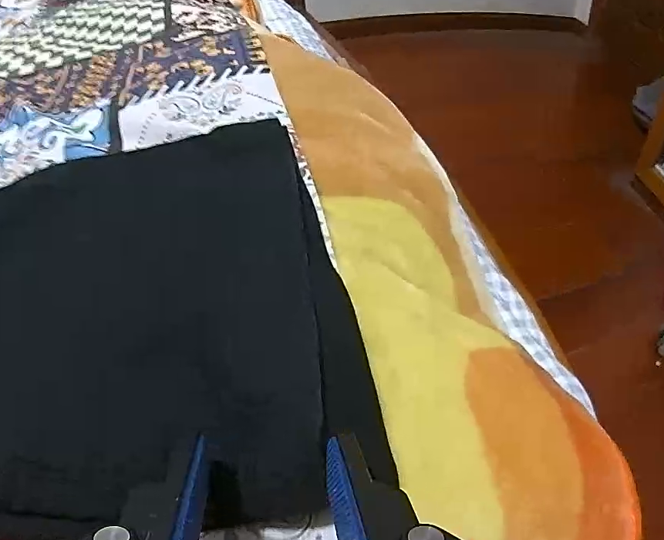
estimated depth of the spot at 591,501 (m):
0.141
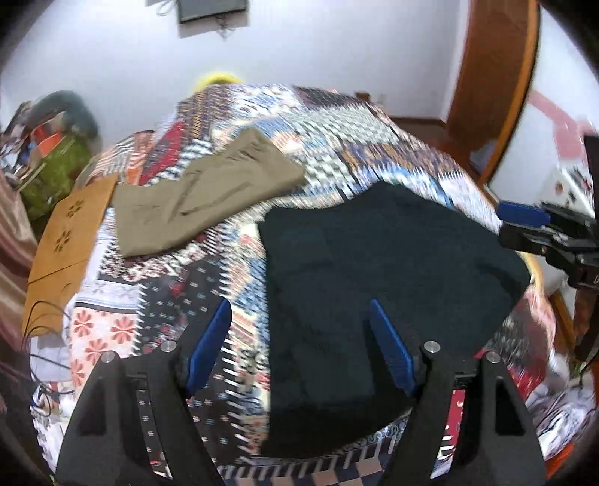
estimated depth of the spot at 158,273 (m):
0.280
